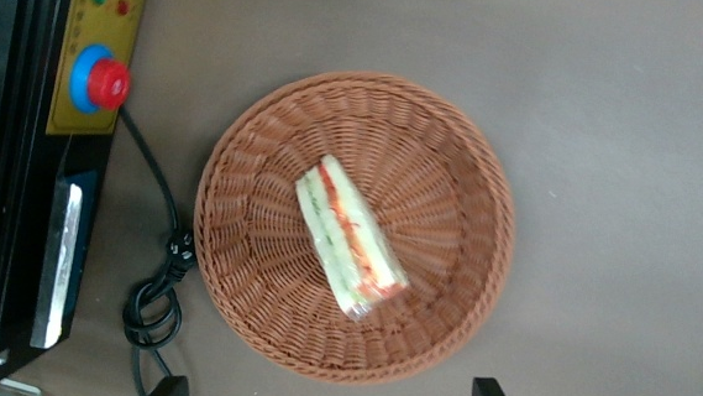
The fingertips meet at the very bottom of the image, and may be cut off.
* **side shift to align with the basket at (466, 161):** Right: 4 in.
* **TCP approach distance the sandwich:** 9 in.
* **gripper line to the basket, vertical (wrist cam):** Up: 3 in.
